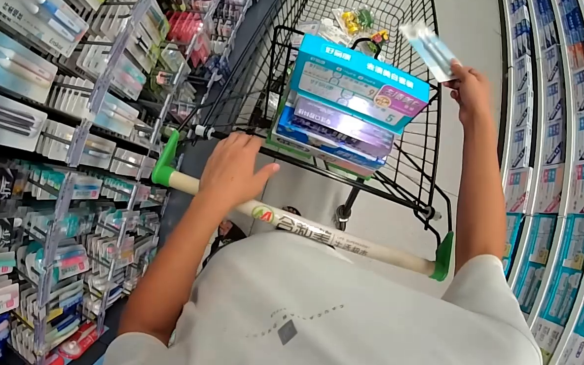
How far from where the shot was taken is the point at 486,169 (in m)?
0.39

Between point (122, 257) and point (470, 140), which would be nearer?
point (470, 140)

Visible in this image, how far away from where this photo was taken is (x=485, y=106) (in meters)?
0.40

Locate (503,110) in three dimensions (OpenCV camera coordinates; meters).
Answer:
(1.286, -0.416, 1.452)

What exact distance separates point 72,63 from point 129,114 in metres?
0.19

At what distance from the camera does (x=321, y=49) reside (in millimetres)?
428

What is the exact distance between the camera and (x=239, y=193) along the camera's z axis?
0.41m

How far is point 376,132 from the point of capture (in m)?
0.54

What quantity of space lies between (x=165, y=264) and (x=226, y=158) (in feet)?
0.56

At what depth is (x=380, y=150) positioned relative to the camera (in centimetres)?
55.7

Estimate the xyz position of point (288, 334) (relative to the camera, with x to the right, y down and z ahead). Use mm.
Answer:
(0, 130, 239)

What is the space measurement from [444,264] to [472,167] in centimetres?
17.7

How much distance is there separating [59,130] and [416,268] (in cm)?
66.5

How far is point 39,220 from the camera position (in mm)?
407

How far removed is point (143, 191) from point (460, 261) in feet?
2.78

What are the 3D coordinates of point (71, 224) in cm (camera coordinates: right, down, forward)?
(-45.7, 9.2, 50.8)

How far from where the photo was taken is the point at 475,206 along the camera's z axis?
1.261 feet

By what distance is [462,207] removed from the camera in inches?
16.52

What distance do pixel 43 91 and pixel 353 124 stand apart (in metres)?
0.54
